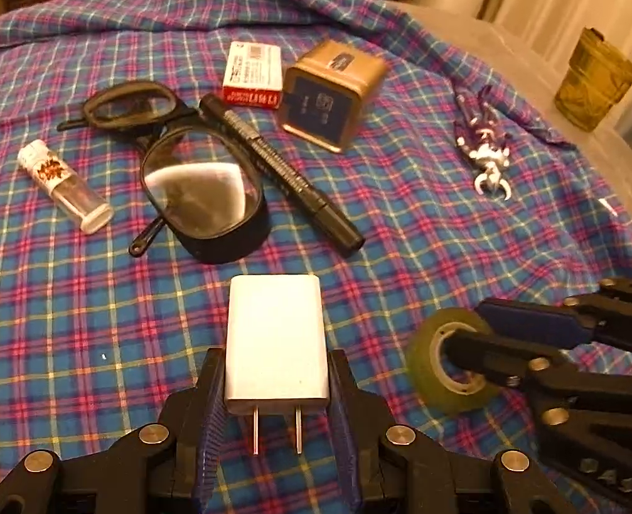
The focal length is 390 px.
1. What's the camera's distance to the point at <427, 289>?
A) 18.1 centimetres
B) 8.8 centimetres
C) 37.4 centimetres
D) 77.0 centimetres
A
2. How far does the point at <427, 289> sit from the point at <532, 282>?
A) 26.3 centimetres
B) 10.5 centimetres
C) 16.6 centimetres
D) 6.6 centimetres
D
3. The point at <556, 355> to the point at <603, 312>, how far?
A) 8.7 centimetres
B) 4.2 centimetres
B
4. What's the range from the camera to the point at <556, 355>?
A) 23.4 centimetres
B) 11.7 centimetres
B
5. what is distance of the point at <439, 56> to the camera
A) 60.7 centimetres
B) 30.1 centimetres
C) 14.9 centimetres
B
